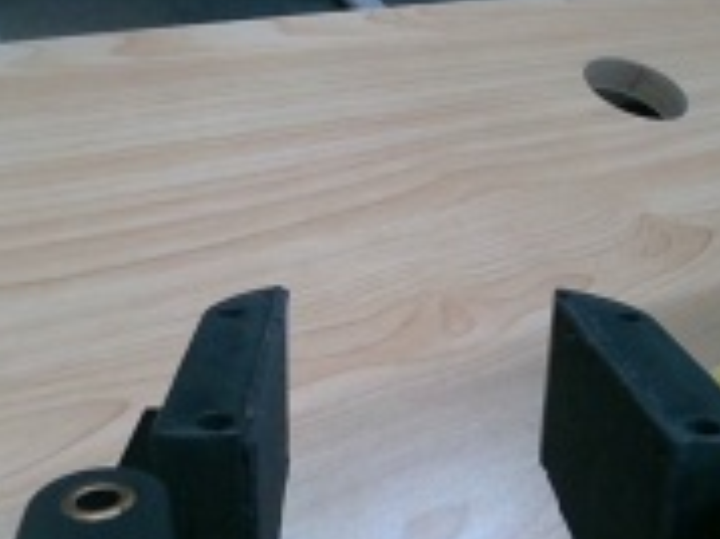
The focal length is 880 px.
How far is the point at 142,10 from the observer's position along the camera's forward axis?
157.7cm

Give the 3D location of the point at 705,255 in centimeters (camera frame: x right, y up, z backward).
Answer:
(12.8, 0.5, -32.8)

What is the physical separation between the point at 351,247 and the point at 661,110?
19.1 cm

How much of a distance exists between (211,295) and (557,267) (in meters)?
0.121

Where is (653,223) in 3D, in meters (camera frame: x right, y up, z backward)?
(0.111, 0.017, -0.335)

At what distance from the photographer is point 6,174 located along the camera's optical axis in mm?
279

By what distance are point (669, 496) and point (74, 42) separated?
32.0 centimetres

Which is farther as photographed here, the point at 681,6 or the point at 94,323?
the point at 681,6

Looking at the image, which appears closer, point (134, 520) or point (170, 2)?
point (134, 520)

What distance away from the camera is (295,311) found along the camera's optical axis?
0.865 feet

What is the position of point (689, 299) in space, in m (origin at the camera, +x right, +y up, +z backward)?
(0.114, -0.011, -0.306)

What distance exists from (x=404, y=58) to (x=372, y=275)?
0.140 m

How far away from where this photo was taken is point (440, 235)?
30.3cm

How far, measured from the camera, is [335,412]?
239 millimetres

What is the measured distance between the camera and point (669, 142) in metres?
0.381

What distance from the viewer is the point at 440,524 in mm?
220

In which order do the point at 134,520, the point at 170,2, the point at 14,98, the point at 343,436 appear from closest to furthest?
the point at 134,520 → the point at 343,436 → the point at 14,98 → the point at 170,2

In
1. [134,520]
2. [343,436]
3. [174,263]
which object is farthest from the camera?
[174,263]

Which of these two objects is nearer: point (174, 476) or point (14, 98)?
point (174, 476)

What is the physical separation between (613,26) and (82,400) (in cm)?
34.2

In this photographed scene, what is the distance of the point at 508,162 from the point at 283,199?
9.6 centimetres

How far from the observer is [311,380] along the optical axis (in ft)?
0.804

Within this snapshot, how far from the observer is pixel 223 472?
0.073 metres
